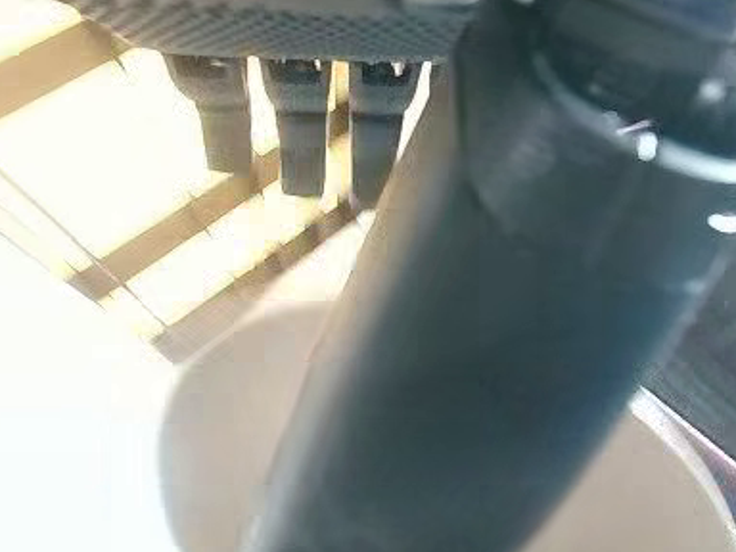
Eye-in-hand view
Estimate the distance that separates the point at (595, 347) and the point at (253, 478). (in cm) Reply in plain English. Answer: Between the point at (595, 347) and the point at (253, 478), the distance is 14.5 centimeters.
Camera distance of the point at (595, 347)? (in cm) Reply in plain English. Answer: From the lens, the point at (595, 347) is about 5.9 centimeters away.
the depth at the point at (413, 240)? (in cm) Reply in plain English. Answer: In camera coordinates, the point at (413, 240) has a depth of 6.0 centimeters.
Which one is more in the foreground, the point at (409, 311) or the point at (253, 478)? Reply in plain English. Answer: Of the point at (409, 311) and the point at (253, 478), the one in front from the camera's view is the point at (409, 311).
